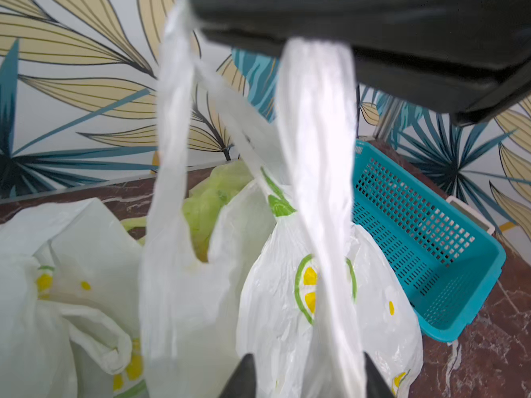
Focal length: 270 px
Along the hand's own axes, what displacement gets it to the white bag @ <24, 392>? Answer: 21.2 centimetres left, 11.8 centimetres down, 6.0 centimetres forward.
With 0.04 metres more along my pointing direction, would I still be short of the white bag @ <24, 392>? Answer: Yes.
